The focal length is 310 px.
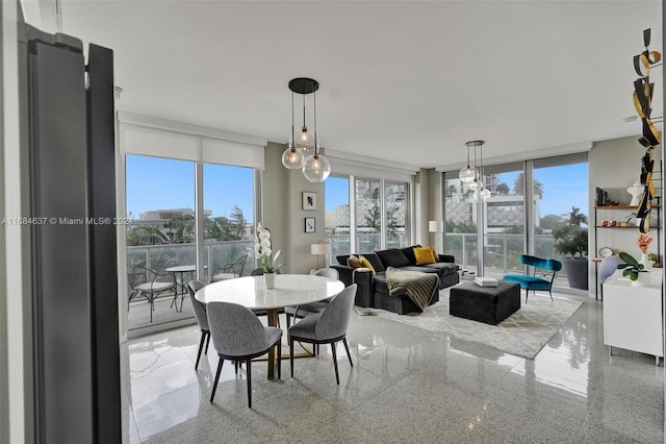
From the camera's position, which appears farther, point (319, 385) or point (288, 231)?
point (288, 231)

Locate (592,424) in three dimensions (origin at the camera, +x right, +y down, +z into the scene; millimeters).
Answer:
(1771, 1381, 2086)

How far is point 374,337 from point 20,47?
12.2 ft

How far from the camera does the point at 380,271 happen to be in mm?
5715

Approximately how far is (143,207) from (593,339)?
5.62 metres

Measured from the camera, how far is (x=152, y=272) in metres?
4.04

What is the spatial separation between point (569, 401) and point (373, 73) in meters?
3.06

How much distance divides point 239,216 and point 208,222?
0.48 meters

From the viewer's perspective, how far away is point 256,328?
7.52 ft

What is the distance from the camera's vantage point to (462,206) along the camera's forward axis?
7.30m

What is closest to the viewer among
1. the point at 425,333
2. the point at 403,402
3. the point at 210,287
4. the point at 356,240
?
the point at 403,402

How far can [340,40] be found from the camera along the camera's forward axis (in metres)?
2.17

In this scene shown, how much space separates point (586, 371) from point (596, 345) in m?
0.80

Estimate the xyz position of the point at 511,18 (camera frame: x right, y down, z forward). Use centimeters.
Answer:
(115, -131, 198)

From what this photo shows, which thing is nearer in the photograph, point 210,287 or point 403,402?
point 403,402

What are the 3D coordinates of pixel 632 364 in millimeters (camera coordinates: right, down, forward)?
(2849, 1353, 2912)

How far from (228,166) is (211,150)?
1.13ft

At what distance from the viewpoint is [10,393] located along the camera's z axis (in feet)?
1.19

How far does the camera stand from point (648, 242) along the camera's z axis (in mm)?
3064

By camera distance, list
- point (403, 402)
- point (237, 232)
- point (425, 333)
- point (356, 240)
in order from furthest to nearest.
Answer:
point (356, 240) → point (237, 232) → point (425, 333) → point (403, 402)

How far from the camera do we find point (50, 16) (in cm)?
104

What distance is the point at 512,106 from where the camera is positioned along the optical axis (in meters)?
3.49

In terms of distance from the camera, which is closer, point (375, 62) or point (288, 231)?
point (375, 62)
